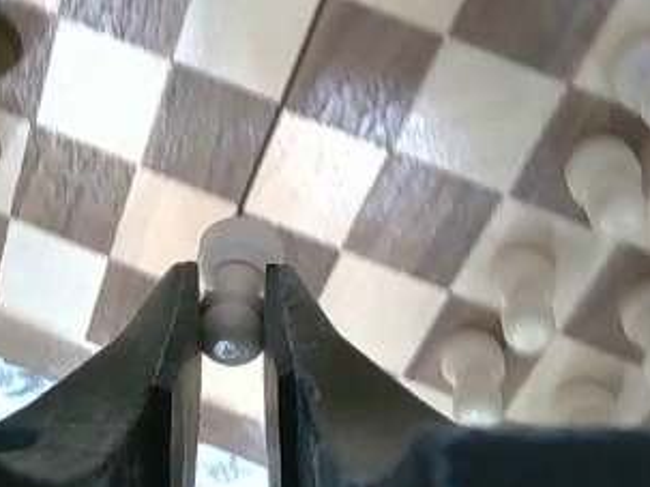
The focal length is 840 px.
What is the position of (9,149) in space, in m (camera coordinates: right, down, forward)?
(-0.084, -0.025, 0.215)

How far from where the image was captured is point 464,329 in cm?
22.8

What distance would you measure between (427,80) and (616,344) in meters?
0.09

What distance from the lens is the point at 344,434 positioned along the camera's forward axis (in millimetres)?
77

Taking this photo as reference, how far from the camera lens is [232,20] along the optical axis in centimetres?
19.2

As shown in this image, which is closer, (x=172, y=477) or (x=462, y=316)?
(x=172, y=477)

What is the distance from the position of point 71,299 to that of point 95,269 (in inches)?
0.55

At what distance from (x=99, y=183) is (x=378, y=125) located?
0.07 meters

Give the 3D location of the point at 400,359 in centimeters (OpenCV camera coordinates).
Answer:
(2.0, 3.1, 23.6)

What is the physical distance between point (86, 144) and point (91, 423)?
14.5 centimetres

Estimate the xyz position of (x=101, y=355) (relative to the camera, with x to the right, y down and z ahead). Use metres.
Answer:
(-0.027, 0.013, 0.100)

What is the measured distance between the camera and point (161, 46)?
196 mm

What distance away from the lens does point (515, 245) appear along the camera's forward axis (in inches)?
8.44

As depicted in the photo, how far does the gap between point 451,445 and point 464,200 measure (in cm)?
17.8

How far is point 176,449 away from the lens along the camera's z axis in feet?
0.30

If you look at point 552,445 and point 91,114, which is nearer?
point 552,445

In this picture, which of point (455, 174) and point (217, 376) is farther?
point (217, 376)

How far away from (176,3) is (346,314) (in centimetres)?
9.3

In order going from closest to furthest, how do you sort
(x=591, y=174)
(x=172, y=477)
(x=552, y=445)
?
(x=552, y=445)
(x=172, y=477)
(x=591, y=174)

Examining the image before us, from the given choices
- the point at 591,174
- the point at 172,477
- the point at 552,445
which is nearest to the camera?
the point at 552,445

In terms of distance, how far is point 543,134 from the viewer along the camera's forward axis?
0.652 ft

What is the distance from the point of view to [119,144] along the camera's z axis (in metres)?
0.21

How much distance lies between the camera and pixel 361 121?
0.20 m
